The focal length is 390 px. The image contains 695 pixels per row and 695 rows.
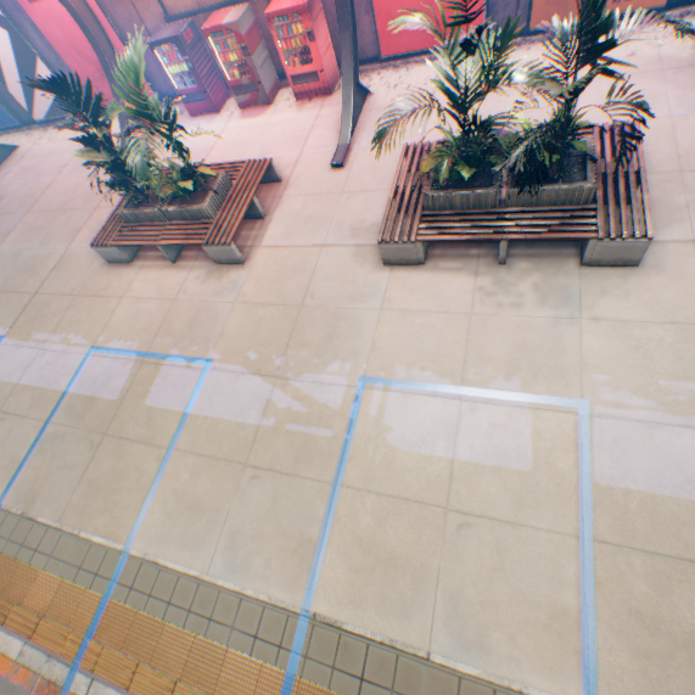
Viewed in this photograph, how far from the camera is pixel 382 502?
5.12m

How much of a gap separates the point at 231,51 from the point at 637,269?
11254 mm

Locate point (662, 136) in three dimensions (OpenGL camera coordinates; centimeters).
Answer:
(558, 372, -704)

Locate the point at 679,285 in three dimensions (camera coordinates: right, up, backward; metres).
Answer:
(4.70, 0.87, -5.57)

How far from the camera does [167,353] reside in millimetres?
7558

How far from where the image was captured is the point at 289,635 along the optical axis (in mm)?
4634

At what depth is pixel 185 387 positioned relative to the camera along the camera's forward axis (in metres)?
7.00

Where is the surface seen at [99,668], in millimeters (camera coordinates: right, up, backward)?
(-3269, -4231, -4986)

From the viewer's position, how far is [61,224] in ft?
37.1

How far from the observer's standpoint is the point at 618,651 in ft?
12.5

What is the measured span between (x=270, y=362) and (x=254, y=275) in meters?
2.20

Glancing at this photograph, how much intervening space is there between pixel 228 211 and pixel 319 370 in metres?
4.32

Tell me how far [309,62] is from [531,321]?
913 cm

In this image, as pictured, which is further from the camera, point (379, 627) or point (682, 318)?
point (682, 318)

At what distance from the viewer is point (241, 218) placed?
26.5 feet

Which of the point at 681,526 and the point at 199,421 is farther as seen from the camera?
the point at 199,421

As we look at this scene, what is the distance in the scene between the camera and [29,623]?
18.2 ft

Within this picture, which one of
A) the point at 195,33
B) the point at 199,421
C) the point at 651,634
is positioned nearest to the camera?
the point at 651,634

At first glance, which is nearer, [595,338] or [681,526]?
[681,526]

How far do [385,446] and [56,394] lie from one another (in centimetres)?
681

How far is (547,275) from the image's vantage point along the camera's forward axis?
6220 millimetres

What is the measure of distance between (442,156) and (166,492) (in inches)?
261

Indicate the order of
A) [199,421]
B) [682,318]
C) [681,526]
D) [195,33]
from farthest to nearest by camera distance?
[195,33] → [199,421] → [682,318] → [681,526]
